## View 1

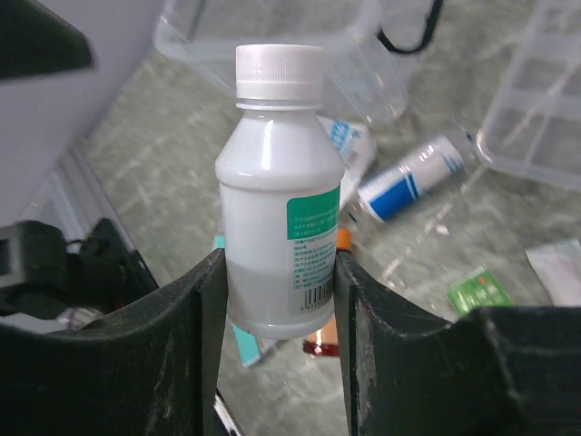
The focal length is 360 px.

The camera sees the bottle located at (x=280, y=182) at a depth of 4.4 inches.
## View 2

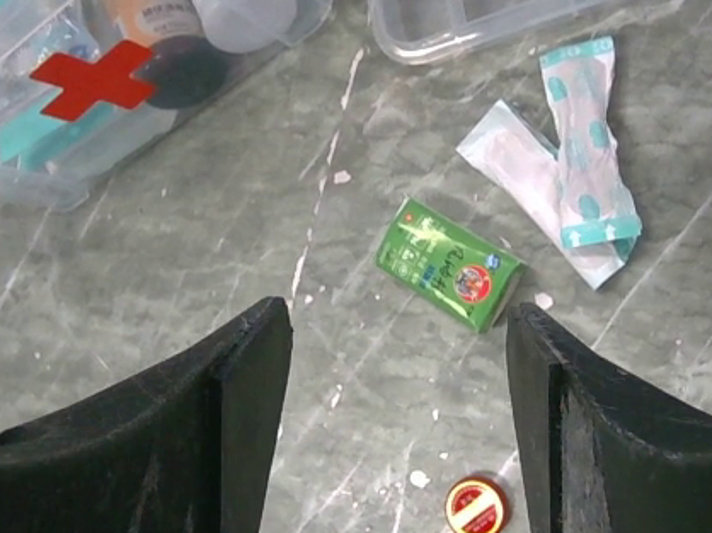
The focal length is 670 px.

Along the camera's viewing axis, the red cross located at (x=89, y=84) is 11.8 inches out.
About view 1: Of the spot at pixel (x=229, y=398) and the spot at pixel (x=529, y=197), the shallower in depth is the spot at pixel (x=529, y=197).
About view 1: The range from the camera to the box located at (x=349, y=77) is 10.6 inches.
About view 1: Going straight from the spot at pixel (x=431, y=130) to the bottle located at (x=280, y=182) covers 9.4 inches.
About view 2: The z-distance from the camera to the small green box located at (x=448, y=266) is 10.8 inches.
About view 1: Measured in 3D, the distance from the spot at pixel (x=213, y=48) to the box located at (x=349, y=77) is 4.5 inches.
